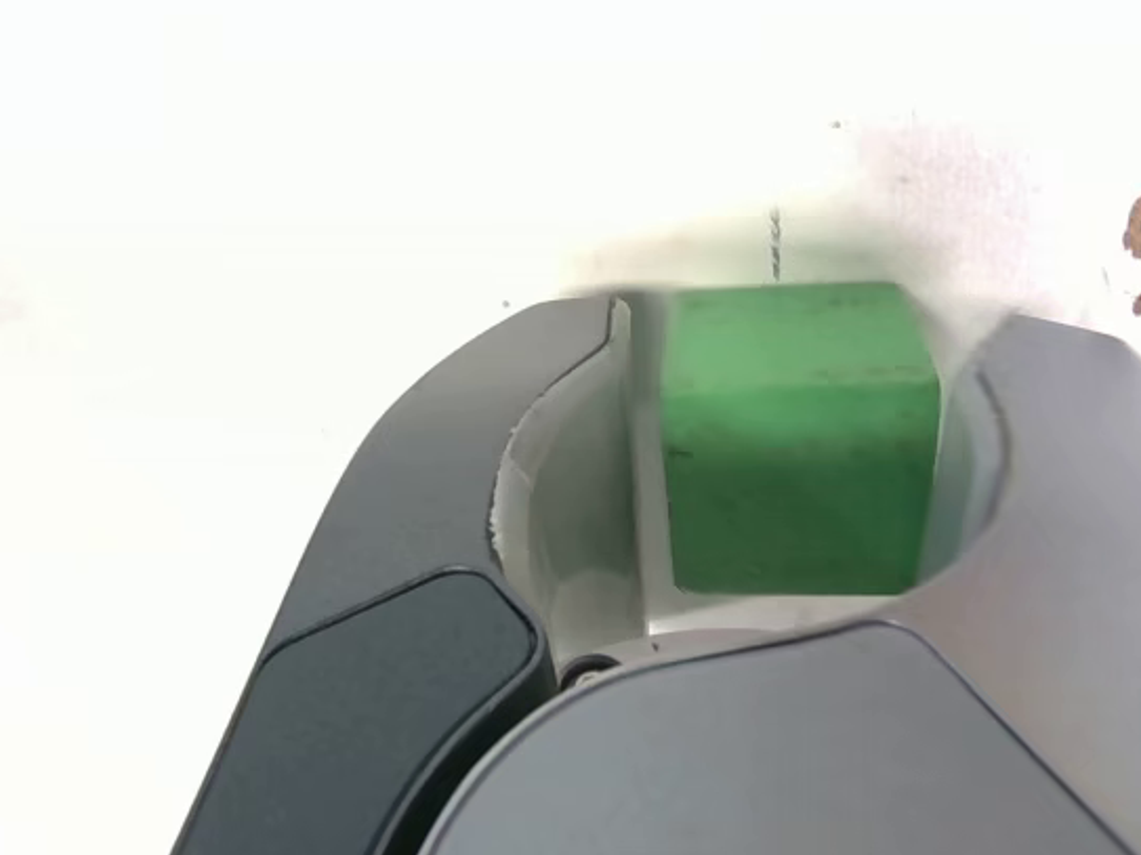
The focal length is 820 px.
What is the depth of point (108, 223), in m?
0.161
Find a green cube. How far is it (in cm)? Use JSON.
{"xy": [801, 389], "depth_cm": 11.5}
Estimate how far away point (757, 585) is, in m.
0.126
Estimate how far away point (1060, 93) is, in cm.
13.1
